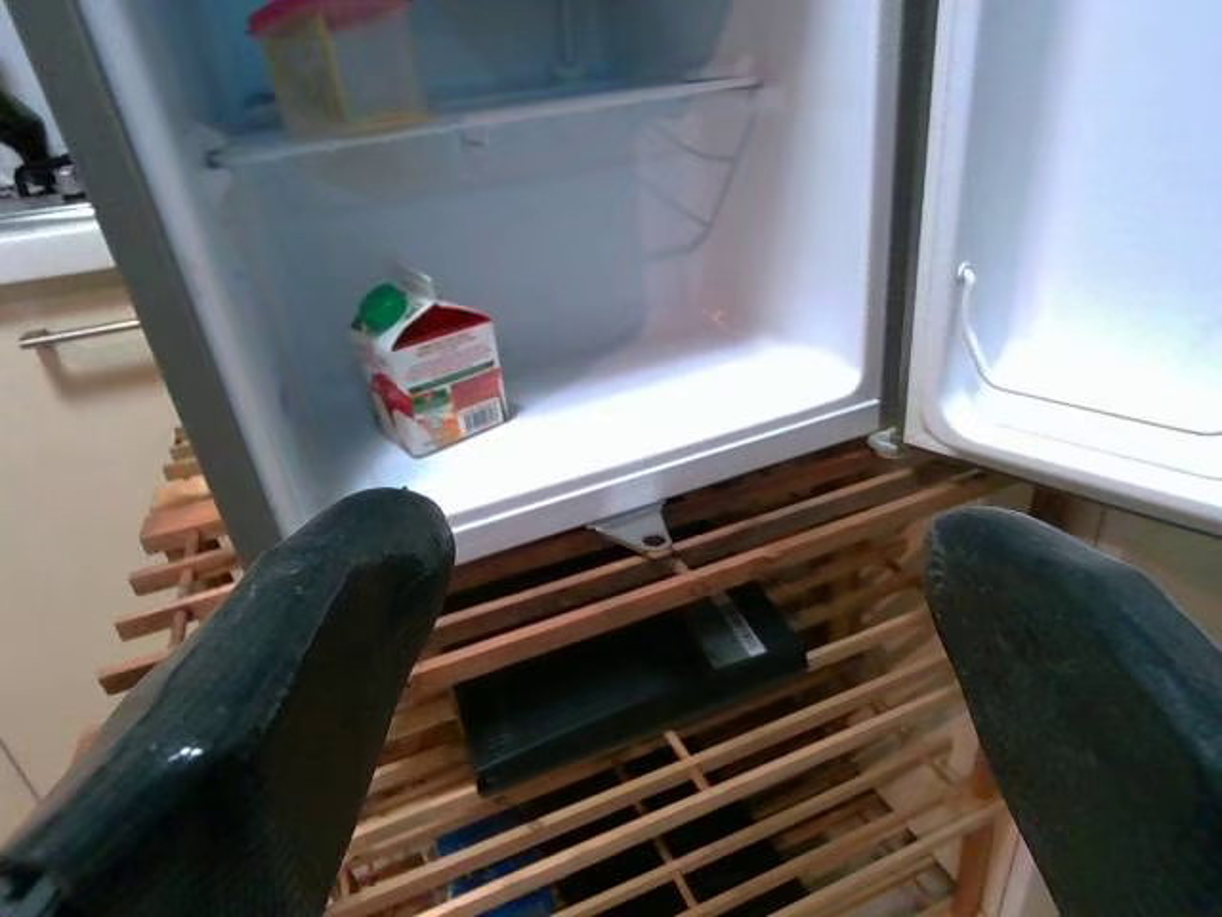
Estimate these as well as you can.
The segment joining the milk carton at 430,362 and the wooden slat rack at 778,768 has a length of 34.8 centimeters.
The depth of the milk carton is 45.6 centimeters.
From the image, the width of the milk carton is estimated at 8.0 centimeters.
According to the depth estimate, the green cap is 45.5 centimeters from the camera.
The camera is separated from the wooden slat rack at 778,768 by 51.8 centimeters.
